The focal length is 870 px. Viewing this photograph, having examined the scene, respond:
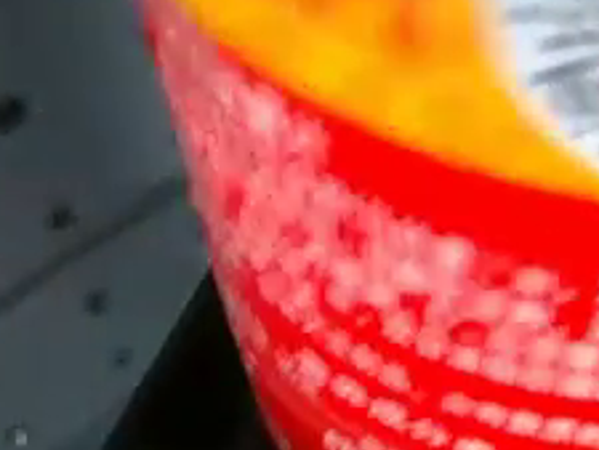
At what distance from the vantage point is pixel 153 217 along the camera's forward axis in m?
0.17

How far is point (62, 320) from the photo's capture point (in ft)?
0.54

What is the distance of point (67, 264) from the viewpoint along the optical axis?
0.16 meters

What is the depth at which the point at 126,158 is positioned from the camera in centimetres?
15.1

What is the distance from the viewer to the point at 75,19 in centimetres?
12.6

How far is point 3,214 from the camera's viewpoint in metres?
0.14
